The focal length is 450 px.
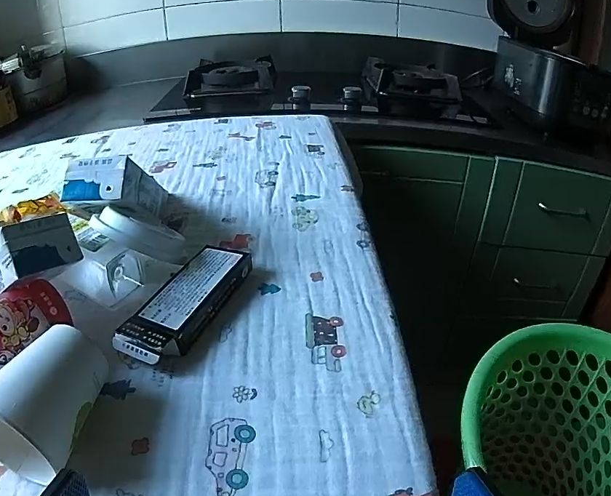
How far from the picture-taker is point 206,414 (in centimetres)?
25.7

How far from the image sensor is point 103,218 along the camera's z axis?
338 millimetres

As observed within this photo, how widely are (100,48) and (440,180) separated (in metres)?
1.035

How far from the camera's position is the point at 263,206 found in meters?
0.485

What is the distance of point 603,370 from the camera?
0.355 m

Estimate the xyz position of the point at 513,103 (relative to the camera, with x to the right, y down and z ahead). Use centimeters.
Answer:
(48.2, -35.8, 93.7)

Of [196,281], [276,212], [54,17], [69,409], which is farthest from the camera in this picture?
[54,17]

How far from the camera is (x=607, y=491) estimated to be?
34.9 centimetres

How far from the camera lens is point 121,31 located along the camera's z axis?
1.148 m

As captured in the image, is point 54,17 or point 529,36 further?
point 54,17

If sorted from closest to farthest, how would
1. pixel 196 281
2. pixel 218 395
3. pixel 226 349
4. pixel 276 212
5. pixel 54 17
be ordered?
pixel 218 395
pixel 226 349
pixel 196 281
pixel 276 212
pixel 54 17

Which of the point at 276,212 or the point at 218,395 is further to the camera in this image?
the point at 276,212

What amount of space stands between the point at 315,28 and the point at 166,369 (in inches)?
45.53

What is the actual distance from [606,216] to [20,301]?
110.8 centimetres

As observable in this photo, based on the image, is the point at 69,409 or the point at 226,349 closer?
the point at 69,409

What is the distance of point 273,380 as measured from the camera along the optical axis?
283 millimetres

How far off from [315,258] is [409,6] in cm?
107.2

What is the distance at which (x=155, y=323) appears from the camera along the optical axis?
0.301 m

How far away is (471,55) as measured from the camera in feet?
3.936

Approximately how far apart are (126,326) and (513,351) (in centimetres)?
30.6

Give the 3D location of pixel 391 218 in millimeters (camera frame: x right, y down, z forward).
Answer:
(177, -64, 916)

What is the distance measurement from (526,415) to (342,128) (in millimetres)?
597

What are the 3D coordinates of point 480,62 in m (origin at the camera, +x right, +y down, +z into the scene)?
(0.526, -0.581, 1.207)
